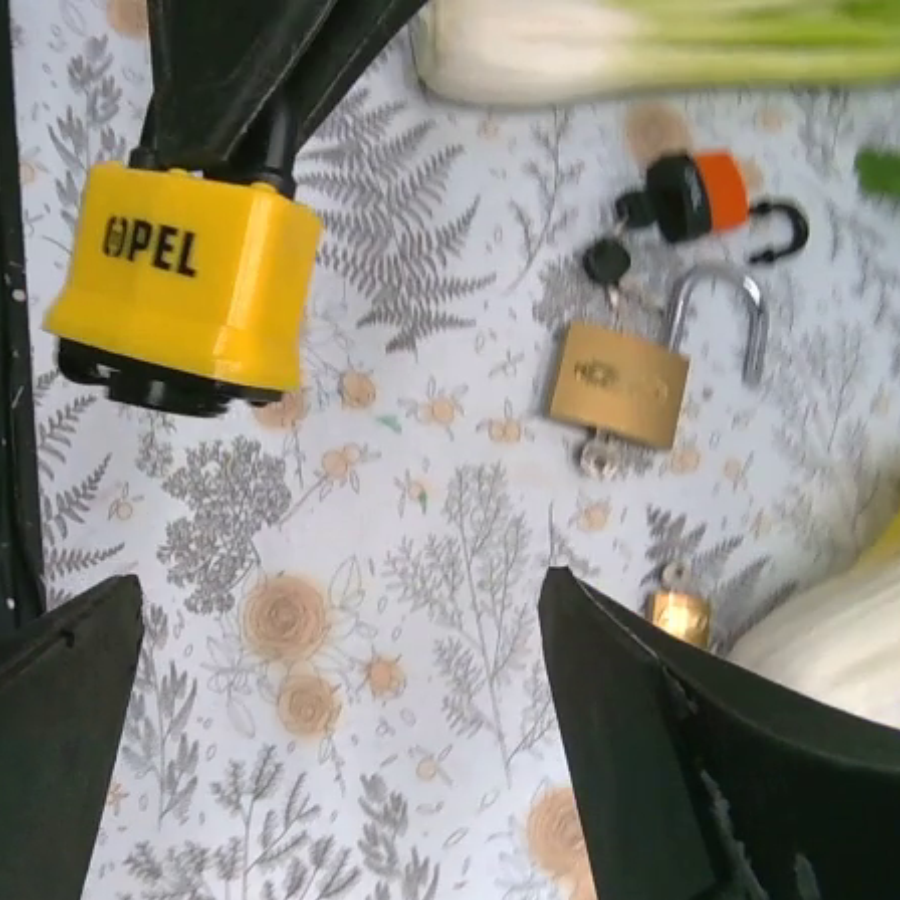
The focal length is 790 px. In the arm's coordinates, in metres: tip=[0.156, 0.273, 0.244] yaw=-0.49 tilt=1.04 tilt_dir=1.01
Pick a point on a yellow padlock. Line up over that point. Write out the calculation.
Yellow padlock: pixel (175, 312)
Spot straight below the gripper: (287, 608)
Error right in the image: about -0.032 m
Error up in the image: about 0.049 m
Image right, in the arm's axes = (cos(yaw), sin(yaw)) = (cos(-0.49), sin(-0.49)) = (0.882, -0.471)
Image up, in the arm's axes = (-sin(yaw), cos(yaw)) = (0.471, 0.882)
Move = error right * image right + error up * image up = -0.032 * (0.882, -0.471) + 0.049 * (0.471, 0.882) = (-0.005, 0.058) m
Goal = tip + move = (0.156, 0.273) + (-0.005, 0.058) = (0.151, 0.331) m
Length of the move = sqrt((-0.005)^2 + 0.058^2) = 0.058 m
Lined up already (within 0.02 m)? 0.058 >= 0.02, so no
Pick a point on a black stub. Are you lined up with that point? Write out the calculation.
Black stub: pixel (135, 382)
Spot straight below the gripper: (287, 608)
Error right in the image: about -0.040 m
Error up in the image: about 0.040 m
Image right, in the arm's axes = (cos(yaw), sin(yaw)) = (cos(-0.49), sin(-0.49)) = (0.882, -0.471)
Image up, in the arm's axes = (-sin(yaw), cos(yaw)) = (0.471, 0.882)
Move = error right * image right + error up * image up = -0.040 * (0.882, -0.471) + 0.040 * (0.471, 0.882) = (-0.016, 0.054) m
Goal = tip + move = (0.156, 0.273) + (-0.016, 0.054) = (0.140, 0.327) m
Length of the move = sqrt((-0.016)^2 + 0.054^2) = 0.056 m
Lined up (within 0.02 m)? 0.056 >= 0.02, so no
